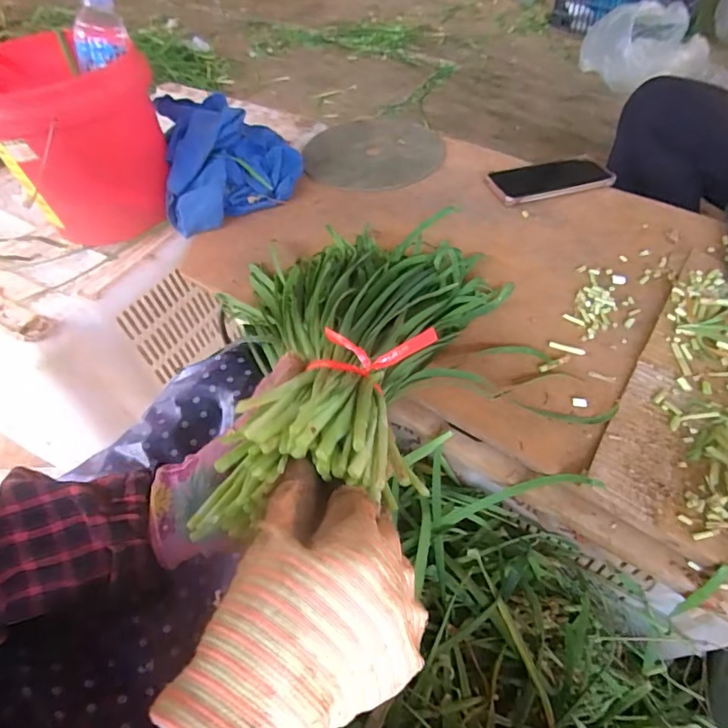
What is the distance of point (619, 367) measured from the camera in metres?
0.468

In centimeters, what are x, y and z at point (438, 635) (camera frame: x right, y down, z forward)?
(6.0, 21.6, 39.6)

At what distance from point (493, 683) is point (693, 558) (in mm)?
188

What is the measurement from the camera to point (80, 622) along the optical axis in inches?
12.82

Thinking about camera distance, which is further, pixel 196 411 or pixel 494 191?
pixel 494 191

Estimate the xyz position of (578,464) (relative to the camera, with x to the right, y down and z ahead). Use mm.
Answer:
(181, 84, 409)

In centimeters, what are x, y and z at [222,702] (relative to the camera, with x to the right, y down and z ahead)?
(-5.2, 12.6, 19.1)

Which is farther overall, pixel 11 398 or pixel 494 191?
pixel 11 398

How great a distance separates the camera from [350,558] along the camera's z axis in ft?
0.694

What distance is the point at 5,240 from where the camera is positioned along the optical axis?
2.343 ft

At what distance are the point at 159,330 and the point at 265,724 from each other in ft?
1.870

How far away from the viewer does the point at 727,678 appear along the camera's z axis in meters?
0.529

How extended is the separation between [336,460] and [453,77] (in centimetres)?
198.5

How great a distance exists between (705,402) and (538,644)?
26.0 cm

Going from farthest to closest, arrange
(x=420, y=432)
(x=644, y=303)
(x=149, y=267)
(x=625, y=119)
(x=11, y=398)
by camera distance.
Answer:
(x=11, y=398) → (x=625, y=119) → (x=149, y=267) → (x=644, y=303) → (x=420, y=432)

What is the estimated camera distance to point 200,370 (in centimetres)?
43.7

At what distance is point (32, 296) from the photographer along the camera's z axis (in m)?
0.628

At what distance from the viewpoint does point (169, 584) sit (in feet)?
1.186

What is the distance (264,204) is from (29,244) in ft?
1.043

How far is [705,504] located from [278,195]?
60.4 cm

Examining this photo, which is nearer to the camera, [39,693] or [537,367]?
[39,693]

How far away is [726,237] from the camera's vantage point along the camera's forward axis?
1.903 feet

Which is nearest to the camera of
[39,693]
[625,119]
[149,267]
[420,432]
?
[39,693]
